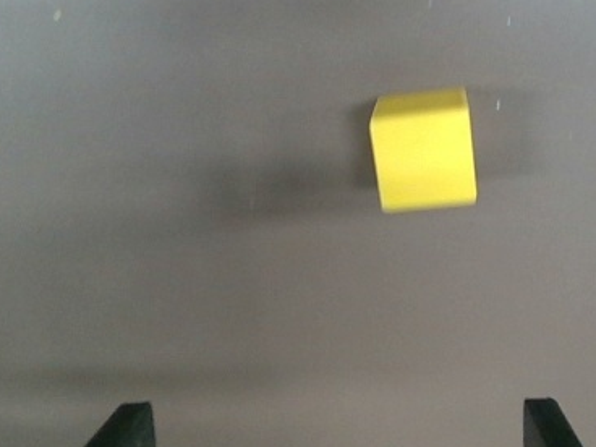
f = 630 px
Distance to the spot at [62, 327] exceeds distance to the spot at [473, 298] by how much?
Options: 2.1 centimeters | 5.0 centimeters | 3.2 centimeters | 7.7 centimeters
Answer:
7.7 centimeters
What's the camera's distance to the spot at [36, 293]?
Options: 146.4 centimeters | 46.2 centimeters | 82.3 centimeters | 26.0 centimeters
Answer:
46.2 centimeters
What distance is there between the spot at [280, 234] and the spot at [473, 298]?
Options: 8.9 centimeters | 13.0 centimeters
Answer:
13.0 centimeters
Determine whether the spot at [498, 259] or the spot at [491, 444] is closer to the camera.
Options: the spot at [491, 444] | the spot at [498, 259]
Answer:
the spot at [498, 259]
Distance of the spot at [178, 399] from the lens?
Options: 28.7 centimeters | 47.7 centimeters | 79.0 centimeters
Answer:
47.7 centimeters
What's the camera depth reading for the spot at [280, 234]?
Options: 87.0 centimeters | 40.3 centimeters | 187.5 centimeters | 18.7 centimeters
Answer:
40.3 centimeters
How far is it from the spot at [498, 259] over to the spot at [178, 399]?
Options: 36.6 centimeters | 53.0 centimeters | 25.2 centimeters
Answer:
25.2 centimeters
Estimate the distance that separates the spot at [36, 293] and the spot at [491, 444].
Options: 16.1 centimeters | 33.5 centimeters
Answer:
33.5 centimeters
